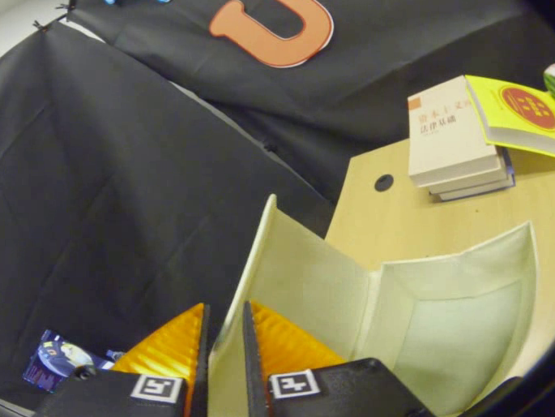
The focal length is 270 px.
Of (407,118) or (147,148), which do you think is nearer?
(407,118)

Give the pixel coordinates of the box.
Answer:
(447, 315)

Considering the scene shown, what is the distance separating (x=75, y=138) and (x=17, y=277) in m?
0.621

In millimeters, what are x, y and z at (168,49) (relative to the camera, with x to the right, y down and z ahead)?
(-358, -672, 743)

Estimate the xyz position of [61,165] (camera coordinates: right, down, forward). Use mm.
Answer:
(-726, -173, 674)

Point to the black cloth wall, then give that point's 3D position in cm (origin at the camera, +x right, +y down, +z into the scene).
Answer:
[59, 200], at (-71.4, -2.7, 66.5)

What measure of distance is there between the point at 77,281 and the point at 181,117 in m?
0.748

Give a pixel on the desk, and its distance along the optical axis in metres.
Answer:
(424, 222), 0.486 metres

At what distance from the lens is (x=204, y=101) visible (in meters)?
0.906

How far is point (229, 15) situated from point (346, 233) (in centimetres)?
77.3

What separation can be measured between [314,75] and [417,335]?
74.1cm

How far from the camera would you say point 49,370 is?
42.2 centimetres

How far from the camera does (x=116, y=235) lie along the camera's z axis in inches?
29.32

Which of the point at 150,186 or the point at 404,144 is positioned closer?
the point at 404,144

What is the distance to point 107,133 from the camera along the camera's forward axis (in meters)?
0.742

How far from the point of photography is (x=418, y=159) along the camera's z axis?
0.433 meters

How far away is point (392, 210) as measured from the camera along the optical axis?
1.885 ft

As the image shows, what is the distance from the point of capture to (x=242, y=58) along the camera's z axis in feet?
2.315

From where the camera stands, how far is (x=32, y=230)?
23.80 inches
